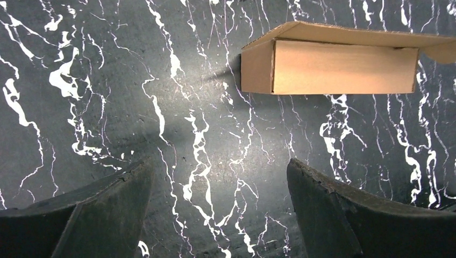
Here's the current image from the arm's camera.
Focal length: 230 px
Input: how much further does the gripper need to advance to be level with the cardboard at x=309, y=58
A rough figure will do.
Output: 12 cm
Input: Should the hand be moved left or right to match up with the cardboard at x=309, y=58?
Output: Right
